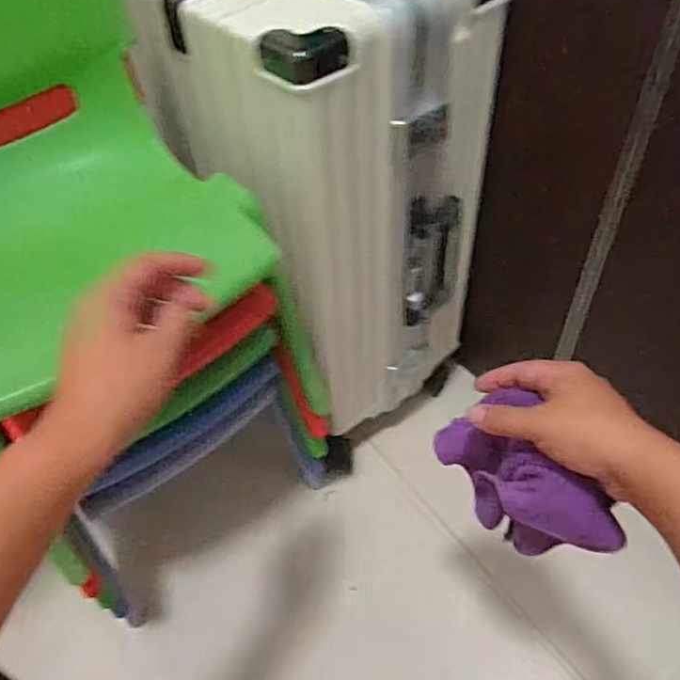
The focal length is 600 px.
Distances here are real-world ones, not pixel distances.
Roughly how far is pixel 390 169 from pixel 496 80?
7.00 inches

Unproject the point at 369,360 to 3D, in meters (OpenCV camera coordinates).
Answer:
(0.040, 0.029, 0.834)

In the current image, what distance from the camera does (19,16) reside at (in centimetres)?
55.4

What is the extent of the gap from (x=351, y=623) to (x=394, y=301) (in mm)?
467

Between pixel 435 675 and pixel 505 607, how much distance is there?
135 millimetres

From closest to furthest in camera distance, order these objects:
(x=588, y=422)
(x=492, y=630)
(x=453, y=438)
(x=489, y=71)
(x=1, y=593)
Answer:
(x=1, y=593) → (x=588, y=422) → (x=453, y=438) → (x=489, y=71) → (x=492, y=630)

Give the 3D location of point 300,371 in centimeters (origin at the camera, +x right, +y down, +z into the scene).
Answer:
(-4.8, 3.8, 72.3)

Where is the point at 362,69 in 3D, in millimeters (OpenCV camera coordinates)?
(19, -236, 526)

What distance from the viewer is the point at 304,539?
90.5cm

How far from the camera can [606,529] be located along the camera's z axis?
1.285 feet

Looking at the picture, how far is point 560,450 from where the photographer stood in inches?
14.59

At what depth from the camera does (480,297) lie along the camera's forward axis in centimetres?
91.6

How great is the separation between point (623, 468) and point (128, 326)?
0.286 metres

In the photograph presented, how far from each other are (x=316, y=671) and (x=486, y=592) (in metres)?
0.264

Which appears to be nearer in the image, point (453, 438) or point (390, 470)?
point (453, 438)

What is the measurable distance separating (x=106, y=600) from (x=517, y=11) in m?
0.828

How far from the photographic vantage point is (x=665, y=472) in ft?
1.079

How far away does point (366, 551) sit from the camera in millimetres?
909

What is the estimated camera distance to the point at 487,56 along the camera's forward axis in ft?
2.111

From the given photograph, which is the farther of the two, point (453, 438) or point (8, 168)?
point (8, 168)

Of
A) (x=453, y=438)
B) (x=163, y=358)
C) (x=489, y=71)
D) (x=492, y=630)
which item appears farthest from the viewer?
(x=492, y=630)

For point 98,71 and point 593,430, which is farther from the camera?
point 98,71

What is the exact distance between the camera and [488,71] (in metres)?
0.659
